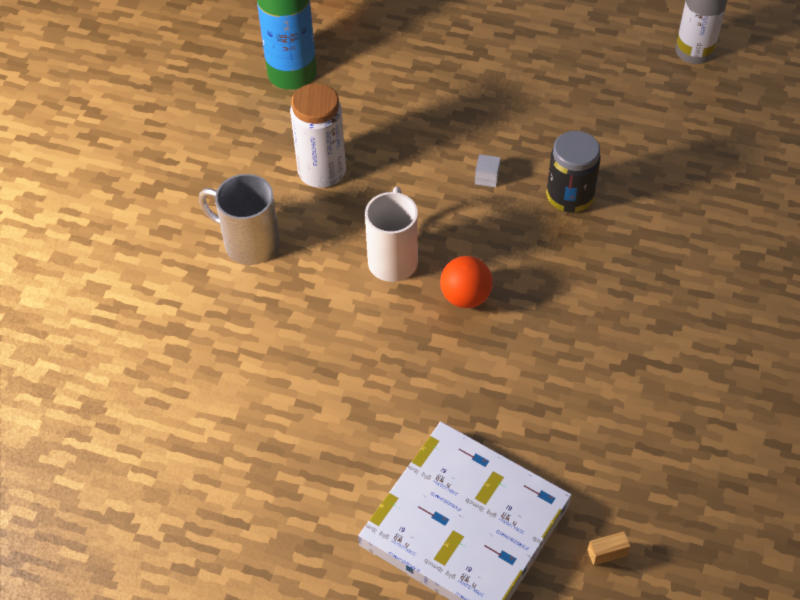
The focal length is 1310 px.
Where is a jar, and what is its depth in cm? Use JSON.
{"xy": [573, 171], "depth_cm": 177.4}
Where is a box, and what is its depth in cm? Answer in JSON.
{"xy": [464, 519], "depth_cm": 155.1}
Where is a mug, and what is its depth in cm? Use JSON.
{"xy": [394, 247], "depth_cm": 172.1}
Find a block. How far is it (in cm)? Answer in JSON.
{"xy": [608, 548], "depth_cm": 153.1}
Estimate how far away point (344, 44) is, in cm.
204.3
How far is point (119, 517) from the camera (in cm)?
159.2
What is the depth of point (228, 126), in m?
1.949
